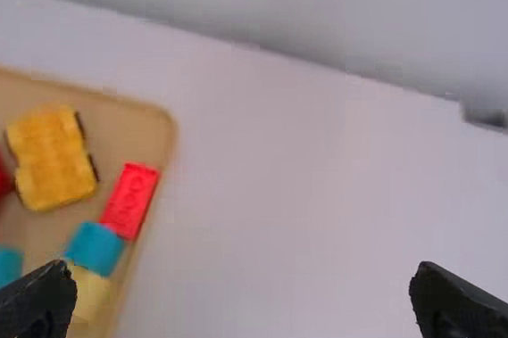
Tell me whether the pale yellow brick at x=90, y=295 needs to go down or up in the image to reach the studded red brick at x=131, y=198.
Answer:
up
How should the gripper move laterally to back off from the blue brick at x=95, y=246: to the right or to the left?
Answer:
right
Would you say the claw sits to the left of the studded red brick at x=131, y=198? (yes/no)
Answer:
No
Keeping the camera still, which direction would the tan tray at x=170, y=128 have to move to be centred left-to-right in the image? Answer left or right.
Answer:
right
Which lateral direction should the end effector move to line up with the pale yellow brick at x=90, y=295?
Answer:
left
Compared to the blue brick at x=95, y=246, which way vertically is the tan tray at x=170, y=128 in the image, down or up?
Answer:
up
